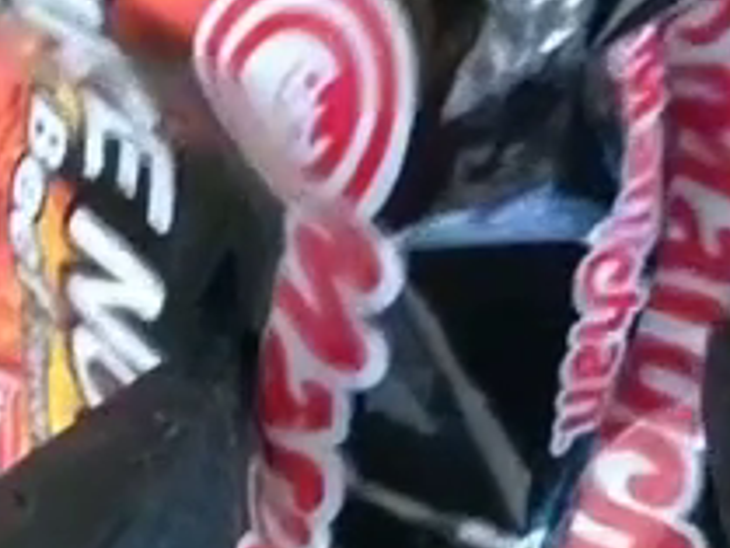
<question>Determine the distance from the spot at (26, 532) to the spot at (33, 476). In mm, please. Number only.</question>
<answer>8</answer>
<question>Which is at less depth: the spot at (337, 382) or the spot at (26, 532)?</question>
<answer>spot at (26, 532)</answer>
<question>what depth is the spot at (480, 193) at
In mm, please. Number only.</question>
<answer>91</answer>
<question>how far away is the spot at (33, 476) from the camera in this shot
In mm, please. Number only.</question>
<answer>77</answer>
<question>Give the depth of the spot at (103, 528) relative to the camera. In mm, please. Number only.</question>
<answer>70</answer>
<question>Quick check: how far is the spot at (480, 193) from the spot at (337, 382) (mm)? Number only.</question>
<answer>21</answer>
